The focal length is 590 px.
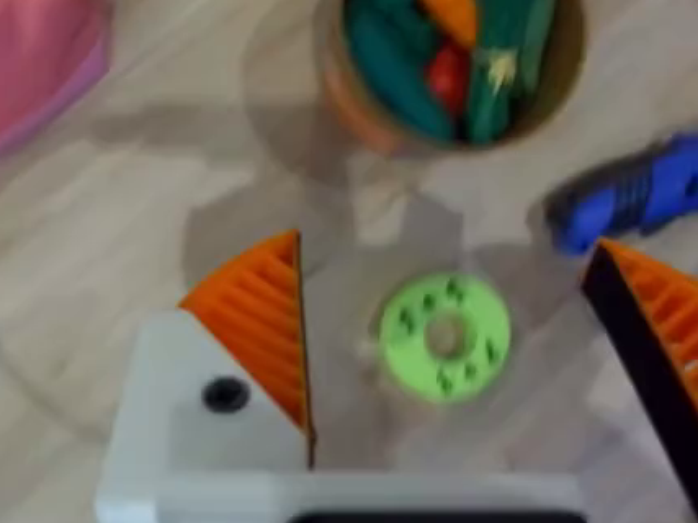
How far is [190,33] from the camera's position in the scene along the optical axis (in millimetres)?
404

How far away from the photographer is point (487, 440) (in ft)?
1.420

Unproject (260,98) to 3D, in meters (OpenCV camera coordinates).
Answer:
(-0.062, -0.113, 0.411)

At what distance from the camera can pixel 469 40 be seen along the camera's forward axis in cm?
35.5

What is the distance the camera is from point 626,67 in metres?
0.471

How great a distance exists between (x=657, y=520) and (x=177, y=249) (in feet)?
1.320

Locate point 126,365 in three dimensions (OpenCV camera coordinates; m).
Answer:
(-0.148, 0.069, 0.384)

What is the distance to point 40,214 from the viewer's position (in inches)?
14.86

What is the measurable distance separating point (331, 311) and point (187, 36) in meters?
0.214

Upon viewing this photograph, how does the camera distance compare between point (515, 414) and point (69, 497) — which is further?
point (515, 414)

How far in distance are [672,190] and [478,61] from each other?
0.174 m

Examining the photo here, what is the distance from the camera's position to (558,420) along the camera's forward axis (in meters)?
0.444

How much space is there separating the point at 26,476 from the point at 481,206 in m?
0.360

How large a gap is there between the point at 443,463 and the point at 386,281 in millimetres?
134

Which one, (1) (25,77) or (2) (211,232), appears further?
(2) (211,232)

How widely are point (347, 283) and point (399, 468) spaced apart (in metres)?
0.134

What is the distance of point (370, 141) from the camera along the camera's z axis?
1.356 ft

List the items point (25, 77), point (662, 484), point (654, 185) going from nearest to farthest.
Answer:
point (25, 77) < point (654, 185) < point (662, 484)

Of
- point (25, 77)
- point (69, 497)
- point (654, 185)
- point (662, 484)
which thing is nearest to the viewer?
point (25, 77)

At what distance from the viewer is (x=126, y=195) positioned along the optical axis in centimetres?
39.0

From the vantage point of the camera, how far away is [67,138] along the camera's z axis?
383mm

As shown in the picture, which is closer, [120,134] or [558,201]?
[120,134]

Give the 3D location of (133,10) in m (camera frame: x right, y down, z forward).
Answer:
(-0.147, -0.171, 0.397)
